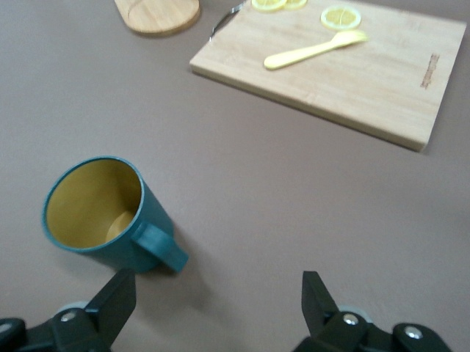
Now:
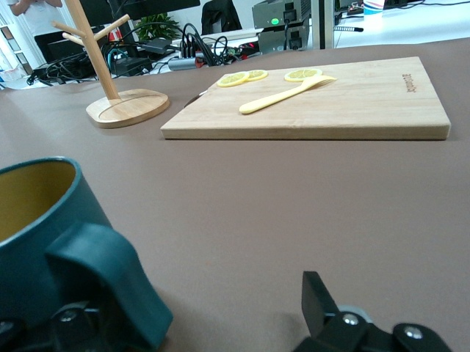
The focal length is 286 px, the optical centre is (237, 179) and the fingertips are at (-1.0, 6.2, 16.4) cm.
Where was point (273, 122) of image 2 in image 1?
[290, 89]
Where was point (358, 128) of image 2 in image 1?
[356, 122]
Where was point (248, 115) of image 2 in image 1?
[270, 72]
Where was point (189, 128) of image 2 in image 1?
[215, 71]
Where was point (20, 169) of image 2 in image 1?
[97, 162]
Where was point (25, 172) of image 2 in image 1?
[101, 166]
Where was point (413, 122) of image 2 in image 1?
[400, 131]
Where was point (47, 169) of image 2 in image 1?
[117, 167]
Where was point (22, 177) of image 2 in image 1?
[100, 171]
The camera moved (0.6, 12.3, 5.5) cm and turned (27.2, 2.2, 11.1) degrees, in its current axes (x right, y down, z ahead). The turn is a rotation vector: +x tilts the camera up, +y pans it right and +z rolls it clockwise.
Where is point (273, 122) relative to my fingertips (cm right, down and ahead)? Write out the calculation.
Same point in image 1: (290, 89)
Lens distortion: small
With the camera's turn undone = (290, 89) rotated by (-27.2, -2.2, -11.1) degrees = (272, 220)
Parallax in y = 220 − 122 = 98 px
Pixels from centre = 220 − 179 = 41 px
Depth = (focal length × move down − pixels from centre × move ahead) / parallax = (286 × 12.3 − 41 × 5.5) / 98 = (3517.8 − 225.5) / 98 = 3292.3 / 98 = 33.6 cm
Right of the camera = (x − centre x) × depth / focal length = (273 − 237) × 33.6 / 286 = 4.2 cm
Down from the camera = (y − centre y) × depth / focal length = (122 − 179) × 33.6 / 286 = -6.7 cm
From the fingertips = (right, down, depth) − fingertips = (4.2, -6.7, 33.6) − (-1.0, 6.2, 16.4) = (5.2, -12.9, 17.2) cm
Between the fingers? no
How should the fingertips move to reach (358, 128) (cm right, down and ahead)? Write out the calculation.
Same point in image 1: (356, 122)
Lens distortion: small
With the camera's turn undone = (356, 122) rotated by (-27.2, -2.2, -11.1) degrees = (344, 238)
Parallax in y = 238 − 128 = 110 px
Pixels from centre = 238 − 179 = 59 px
Depth = (focal length × move down − pixels from centre × move ahead) / parallax = (286 × 12.3 − 59 × 5.5) / 110 = (3517.8 − 324.5) / 110 = 3193.3 / 110 = 29.0 cm
Right of the camera ≈ 12.5 cm
Down from the camera ≈ -5.2 cm
From the fingertips = (right, down, depth) − fingertips = (12.5, -5.2, 29.0) − (-1.0, 6.2, 16.4) = (13.5, -11.4, 12.6) cm
Between the fingers? no
